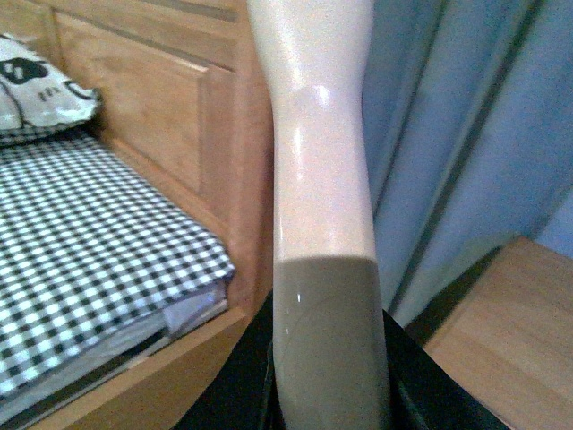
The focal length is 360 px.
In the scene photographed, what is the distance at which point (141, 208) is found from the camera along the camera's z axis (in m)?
0.582

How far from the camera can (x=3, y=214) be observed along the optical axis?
20.33 inches

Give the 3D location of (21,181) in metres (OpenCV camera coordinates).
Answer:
(-0.451, -0.064, 0.602)

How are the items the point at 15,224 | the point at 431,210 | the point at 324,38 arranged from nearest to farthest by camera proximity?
the point at 324,38 < the point at 15,224 < the point at 431,210

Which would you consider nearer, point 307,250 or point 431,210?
point 307,250

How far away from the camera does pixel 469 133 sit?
662mm

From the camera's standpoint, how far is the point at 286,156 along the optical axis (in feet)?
0.287

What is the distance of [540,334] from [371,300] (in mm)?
614

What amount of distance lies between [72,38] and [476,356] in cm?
88.9

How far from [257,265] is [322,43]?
0.412m

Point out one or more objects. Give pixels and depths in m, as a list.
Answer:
- wooden nightstand (501,331): 0.537 m
- brush handle (318,161): 0.083 m

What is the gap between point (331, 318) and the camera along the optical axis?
0.069 metres

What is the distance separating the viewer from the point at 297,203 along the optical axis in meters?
0.081

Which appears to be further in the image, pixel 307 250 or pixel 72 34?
pixel 72 34

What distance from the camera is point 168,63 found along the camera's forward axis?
52.9 cm

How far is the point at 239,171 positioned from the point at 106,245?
0.215m

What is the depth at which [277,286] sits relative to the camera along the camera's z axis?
77 mm

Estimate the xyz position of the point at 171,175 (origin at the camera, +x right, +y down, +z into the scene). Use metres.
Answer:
(-0.188, -0.071, 0.580)
